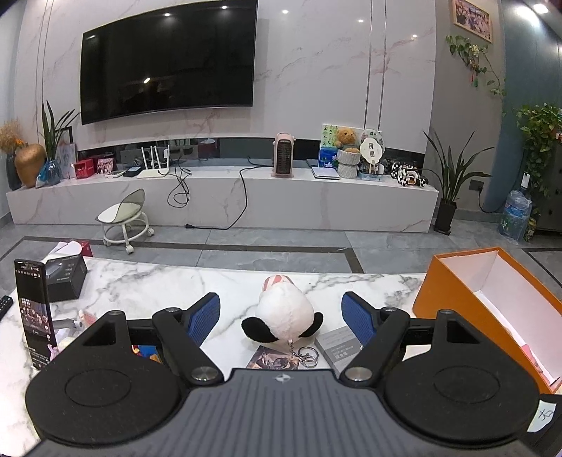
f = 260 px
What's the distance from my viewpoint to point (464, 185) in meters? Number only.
1.7

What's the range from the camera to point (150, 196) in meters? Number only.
1.4

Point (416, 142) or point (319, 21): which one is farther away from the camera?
point (416, 142)

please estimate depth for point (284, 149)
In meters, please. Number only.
1.3

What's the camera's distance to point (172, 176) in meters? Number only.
1.4

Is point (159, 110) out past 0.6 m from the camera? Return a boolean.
True

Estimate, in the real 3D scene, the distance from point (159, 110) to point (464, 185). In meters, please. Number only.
2.3

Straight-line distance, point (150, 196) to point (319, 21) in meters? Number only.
1.5

